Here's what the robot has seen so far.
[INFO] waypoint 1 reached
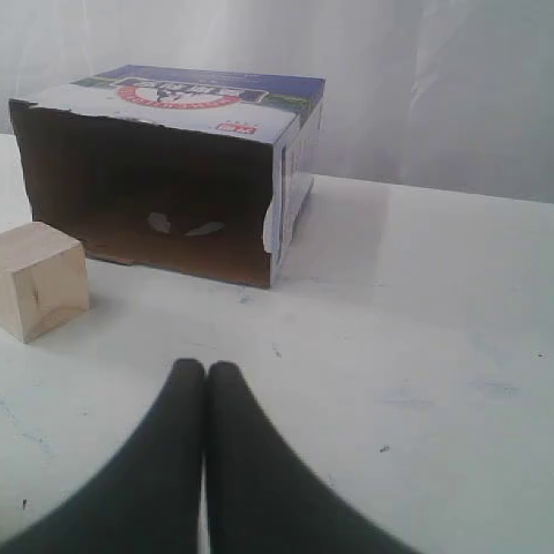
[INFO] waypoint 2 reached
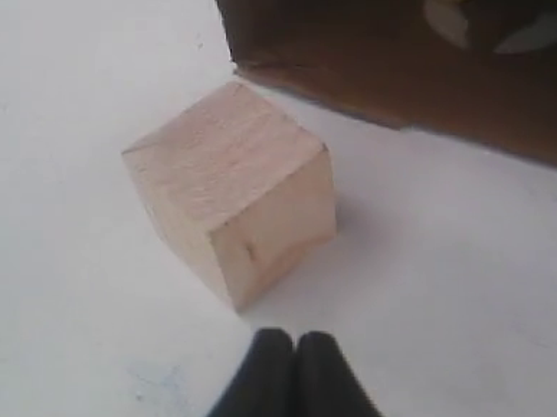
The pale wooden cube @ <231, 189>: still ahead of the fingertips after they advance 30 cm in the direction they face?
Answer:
No
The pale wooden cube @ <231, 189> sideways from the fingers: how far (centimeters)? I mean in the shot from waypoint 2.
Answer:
Left 2.2 cm
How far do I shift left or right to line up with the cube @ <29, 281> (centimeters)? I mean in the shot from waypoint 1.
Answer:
Left 12.3 cm
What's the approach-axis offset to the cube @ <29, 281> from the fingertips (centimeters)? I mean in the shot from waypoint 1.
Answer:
Roughly 27.5 cm
